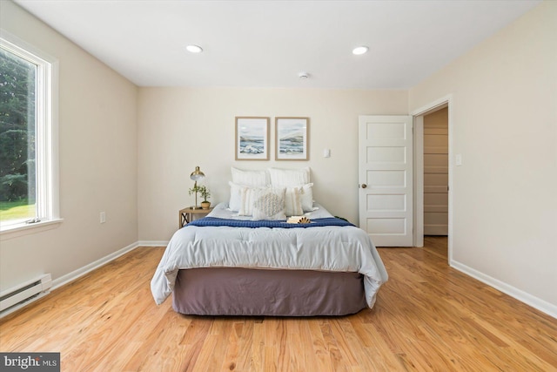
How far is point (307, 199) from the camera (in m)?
3.129
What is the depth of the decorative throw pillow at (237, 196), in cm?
311.4
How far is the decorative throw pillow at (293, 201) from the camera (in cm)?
286.6
